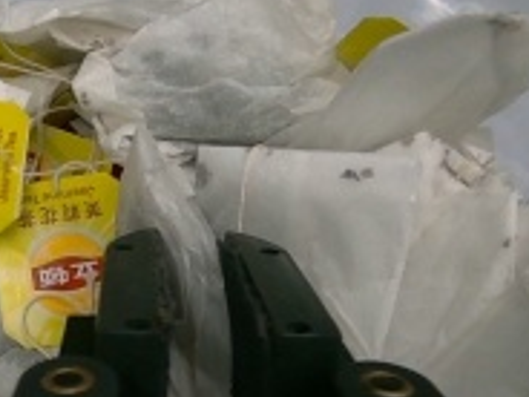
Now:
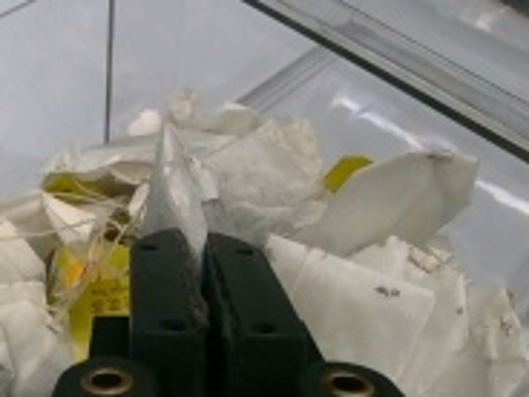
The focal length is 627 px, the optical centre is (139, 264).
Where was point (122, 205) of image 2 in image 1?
[67, 79]
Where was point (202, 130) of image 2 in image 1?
out of view
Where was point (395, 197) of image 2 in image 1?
[433, 78]
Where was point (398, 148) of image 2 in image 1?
[427, 5]
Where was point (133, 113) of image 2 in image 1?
out of view
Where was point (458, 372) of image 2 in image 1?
[494, 324]
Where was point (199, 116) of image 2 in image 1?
out of view
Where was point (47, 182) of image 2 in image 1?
out of view
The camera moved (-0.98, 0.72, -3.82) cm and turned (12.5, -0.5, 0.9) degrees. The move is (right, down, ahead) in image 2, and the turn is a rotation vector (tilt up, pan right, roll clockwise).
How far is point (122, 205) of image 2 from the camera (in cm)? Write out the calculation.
Match in image 1: (67, 79)
Lens distortion: small
With the camera's turn undone = (67, 79) rotated by (-12.5, 0.5, -0.9) degrees = (73, 222)
Parallax in x = 73 − 122 = -49 px
Pixels from centre = 73 − 139 = -66 px
Depth = (focal length × move right − pixels from centre × move ahead) / parallax = (627 × (-0.98) − (-66) × (-3.82)) / (-49) = (-614.46 − 252.12) / (-49) = -866.58 / (-49) = 17.7 cm
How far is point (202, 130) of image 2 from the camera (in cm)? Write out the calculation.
Match in image 1: out of view, so can't triangulate
Depth by eye ≈ 19.5 cm
